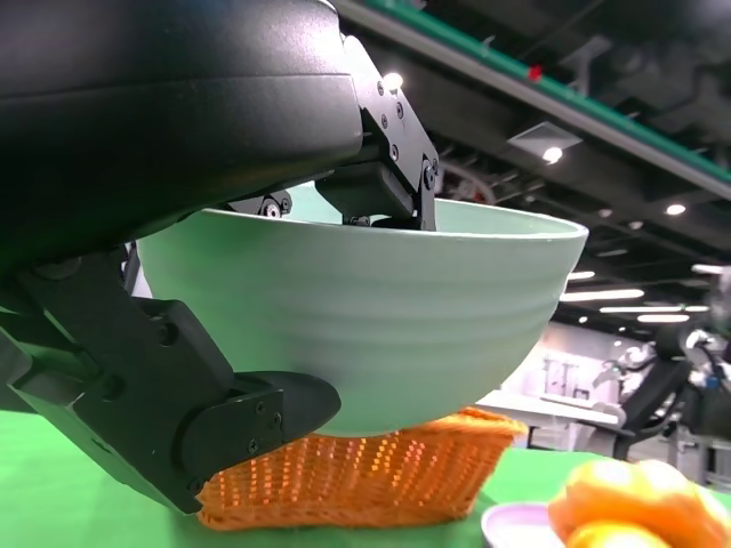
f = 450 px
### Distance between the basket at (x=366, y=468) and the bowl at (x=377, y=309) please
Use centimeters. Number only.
26

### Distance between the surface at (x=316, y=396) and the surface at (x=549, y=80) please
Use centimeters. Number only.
390

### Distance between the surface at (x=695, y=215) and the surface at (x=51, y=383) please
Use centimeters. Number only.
590

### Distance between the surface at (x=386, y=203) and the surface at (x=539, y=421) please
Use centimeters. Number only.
124

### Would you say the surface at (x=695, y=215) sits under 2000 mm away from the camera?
no

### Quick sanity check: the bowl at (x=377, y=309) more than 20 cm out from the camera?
no

